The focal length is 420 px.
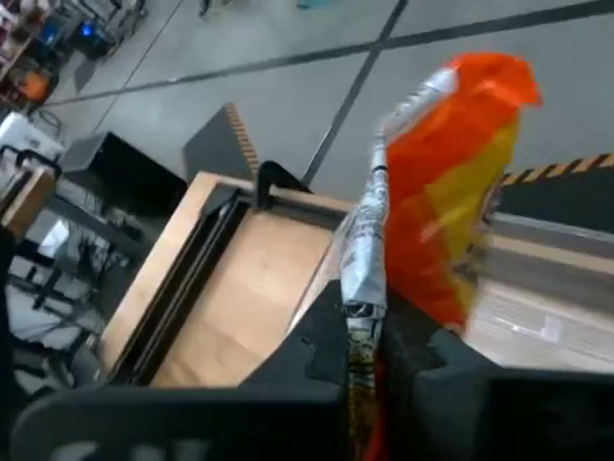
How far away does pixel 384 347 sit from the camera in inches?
3.04

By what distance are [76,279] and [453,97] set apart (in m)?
2.67

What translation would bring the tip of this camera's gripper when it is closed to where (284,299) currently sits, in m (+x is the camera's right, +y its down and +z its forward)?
(-0.036, 0.059, 0.361)

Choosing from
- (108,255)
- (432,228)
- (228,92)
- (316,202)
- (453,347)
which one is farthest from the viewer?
(228,92)

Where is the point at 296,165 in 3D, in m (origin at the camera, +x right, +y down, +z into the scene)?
(-0.052, -0.306, 1.961)

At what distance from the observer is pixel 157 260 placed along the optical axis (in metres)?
0.67

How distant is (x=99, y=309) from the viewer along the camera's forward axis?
7.205ft

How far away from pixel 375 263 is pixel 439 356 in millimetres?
27

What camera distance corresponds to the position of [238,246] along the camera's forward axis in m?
0.57

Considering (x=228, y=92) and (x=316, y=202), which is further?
(x=228, y=92)

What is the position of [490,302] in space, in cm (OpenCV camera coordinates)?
(14.5, 5.7, 32.6)

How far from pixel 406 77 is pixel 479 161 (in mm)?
1839

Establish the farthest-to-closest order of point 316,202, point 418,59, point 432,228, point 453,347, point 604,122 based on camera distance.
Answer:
1. point 418,59
2. point 604,122
3. point 316,202
4. point 432,228
5. point 453,347

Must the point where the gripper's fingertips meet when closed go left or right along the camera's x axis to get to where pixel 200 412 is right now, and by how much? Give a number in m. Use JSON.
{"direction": "left", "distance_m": 0.019}

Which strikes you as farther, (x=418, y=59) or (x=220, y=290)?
(x=418, y=59)

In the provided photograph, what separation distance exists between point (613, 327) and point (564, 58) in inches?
55.18

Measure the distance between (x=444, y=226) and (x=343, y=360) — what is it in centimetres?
5.6

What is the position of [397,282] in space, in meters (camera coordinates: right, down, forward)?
(0.023, 0.013, 0.104)

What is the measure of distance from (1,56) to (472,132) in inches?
204.32

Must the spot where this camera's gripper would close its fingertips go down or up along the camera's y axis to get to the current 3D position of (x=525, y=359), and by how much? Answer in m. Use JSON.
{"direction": "down", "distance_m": 0.074}

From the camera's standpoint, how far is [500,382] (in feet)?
0.14

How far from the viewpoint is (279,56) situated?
2575 mm

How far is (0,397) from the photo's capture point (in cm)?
44.8

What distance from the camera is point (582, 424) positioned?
0.113ft

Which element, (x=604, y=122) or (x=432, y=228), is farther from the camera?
(x=604, y=122)

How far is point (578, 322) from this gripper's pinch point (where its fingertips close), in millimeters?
254

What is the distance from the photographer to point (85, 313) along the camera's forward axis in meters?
2.22
